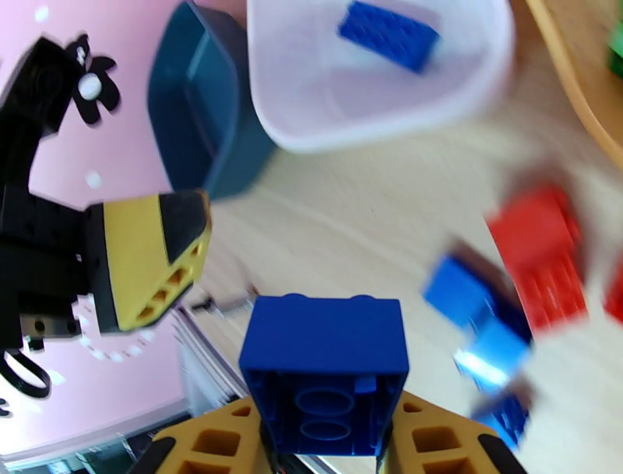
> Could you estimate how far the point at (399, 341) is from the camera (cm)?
6.0
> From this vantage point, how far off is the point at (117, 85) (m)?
0.348
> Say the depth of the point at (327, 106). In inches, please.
8.8
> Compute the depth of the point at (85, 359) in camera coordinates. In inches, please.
18.3
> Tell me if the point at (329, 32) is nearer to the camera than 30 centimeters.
yes
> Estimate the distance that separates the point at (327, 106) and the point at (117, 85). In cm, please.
34.1
